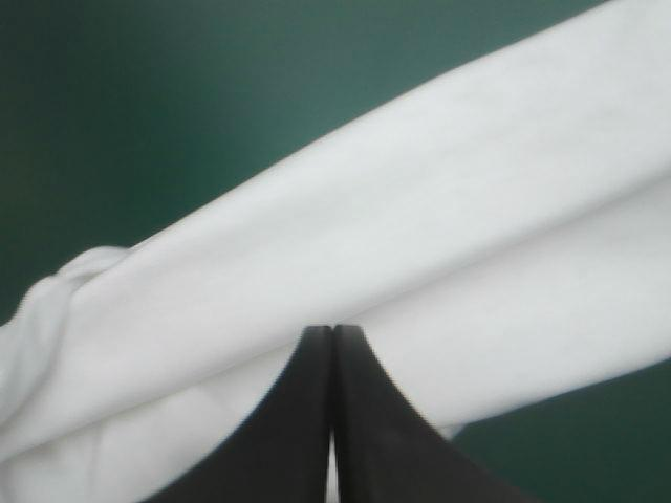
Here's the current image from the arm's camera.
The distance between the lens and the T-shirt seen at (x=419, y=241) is 22.6 centimetres.
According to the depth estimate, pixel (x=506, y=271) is 22.8 centimetres from the camera.
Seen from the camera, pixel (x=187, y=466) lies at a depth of 23.5 centimetres.
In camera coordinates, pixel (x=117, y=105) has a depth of 24.5 centimetres.
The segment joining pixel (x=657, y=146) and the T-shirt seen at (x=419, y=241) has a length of 10.6 centimetres.
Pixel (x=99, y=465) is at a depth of 23.9 centimetres.
